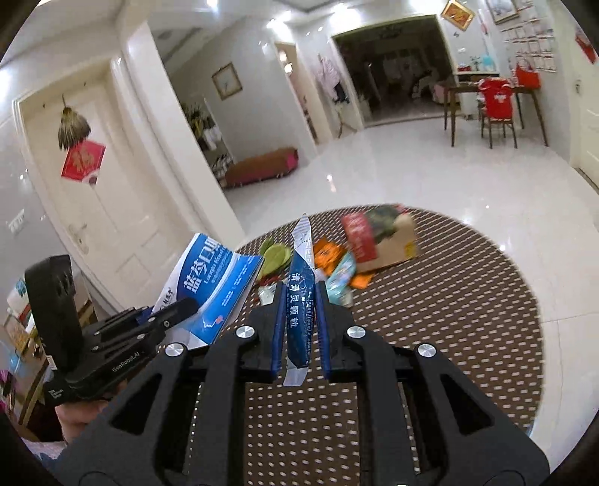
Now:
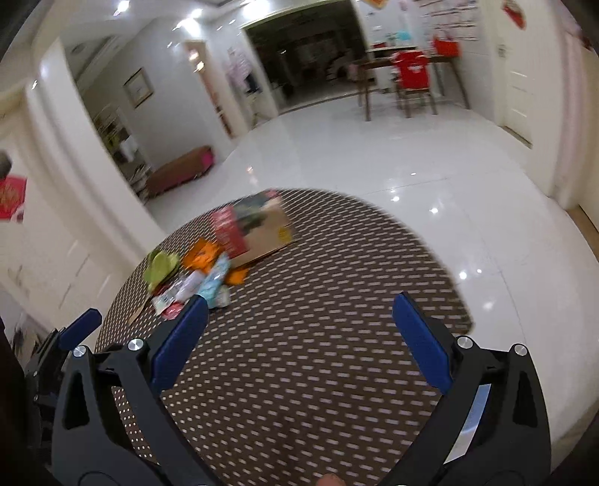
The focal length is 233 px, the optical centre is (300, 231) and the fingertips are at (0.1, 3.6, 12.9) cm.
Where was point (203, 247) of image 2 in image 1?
[323, 247]
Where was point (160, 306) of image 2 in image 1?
[265, 297]
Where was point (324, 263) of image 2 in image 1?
[445, 281]
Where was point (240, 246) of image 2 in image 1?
[370, 253]
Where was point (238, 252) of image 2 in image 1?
[367, 258]
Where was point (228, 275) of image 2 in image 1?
[352, 278]
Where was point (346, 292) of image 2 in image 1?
[464, 308]
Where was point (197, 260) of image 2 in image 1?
[319, 259]
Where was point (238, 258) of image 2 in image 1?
[366, 264]
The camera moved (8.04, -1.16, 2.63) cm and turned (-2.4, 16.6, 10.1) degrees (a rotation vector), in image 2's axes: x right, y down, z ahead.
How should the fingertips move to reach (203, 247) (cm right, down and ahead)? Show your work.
In image 1: (323, 247)
Lens distortion: too large to triangulate
Depth by eye ~ 32.1 cm
Right of the camera ~ -14.3 cm
Down from the camera ~ 2.4 cm
Offset = (right, down, depth) - fingertips = (-14.3, 2.4, 32.1) - (0.1, 3.6, 12.9) = (-14.4, -1.2, 19.2) cm
Would the fingertips close on that exact spot? no
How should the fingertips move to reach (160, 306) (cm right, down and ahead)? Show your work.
In image 1: (265, 297)
Lens distortion: too large to triangulate
Depth by eye ~ 27.8 cm
Right of the camera ~ -20.3 cm
Down from the camera ~ 10.9 cm
Offset = (right, down, depth) - fingertips = (-20.3, 10.9, 27.8) - (0.1, 3.6, 12.9) = (-20.4, 7.3, 14.9) cm
Would the fingertips close on that exact spot? no
